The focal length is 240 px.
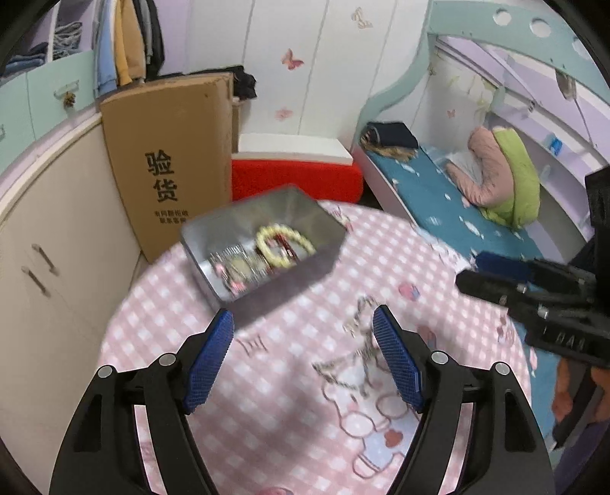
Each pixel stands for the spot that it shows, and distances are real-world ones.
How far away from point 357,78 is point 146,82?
119.3cm

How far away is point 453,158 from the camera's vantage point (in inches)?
48.35

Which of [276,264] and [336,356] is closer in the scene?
[336,356]

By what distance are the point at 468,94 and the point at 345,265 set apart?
194.5 cm

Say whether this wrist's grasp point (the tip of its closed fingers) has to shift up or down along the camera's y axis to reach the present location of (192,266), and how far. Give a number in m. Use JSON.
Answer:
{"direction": "up", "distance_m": 0.023}

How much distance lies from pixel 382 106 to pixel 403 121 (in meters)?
0.220

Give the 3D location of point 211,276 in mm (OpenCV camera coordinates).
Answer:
(-100, 25, 248)

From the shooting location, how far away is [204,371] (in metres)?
0.074

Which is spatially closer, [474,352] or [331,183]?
[474,352]

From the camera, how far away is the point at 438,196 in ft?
3.558

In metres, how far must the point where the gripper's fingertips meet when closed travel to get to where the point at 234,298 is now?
0.062

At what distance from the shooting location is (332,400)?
0.600 ft

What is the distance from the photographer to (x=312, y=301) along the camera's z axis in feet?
0.821

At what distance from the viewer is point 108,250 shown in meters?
0.685

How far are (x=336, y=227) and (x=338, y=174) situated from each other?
3.635 feet

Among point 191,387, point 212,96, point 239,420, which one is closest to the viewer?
point 191,387

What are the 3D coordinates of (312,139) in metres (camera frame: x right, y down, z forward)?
(0.071, -0.715, 1.354)

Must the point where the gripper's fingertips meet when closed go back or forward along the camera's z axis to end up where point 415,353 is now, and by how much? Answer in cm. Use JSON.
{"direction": "back", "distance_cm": 5.7}

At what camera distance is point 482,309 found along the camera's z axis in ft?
0.895

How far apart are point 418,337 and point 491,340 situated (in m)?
0.287

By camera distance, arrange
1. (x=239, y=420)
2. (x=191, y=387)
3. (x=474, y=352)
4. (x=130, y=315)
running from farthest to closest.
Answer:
(x=474, y=352) → (x=130, y=315) → (x=239, y=420) → (x=191, y=387)

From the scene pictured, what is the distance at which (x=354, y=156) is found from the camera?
1.460 m

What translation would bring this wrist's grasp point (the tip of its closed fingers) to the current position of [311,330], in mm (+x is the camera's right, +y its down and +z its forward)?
(10, 42, 98)

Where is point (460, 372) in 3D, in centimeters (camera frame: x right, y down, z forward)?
(5.4, 4.0, 5.9)

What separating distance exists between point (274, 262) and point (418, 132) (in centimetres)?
173.1

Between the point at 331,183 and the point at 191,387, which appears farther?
the point at 331,183

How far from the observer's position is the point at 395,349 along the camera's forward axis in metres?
0.084
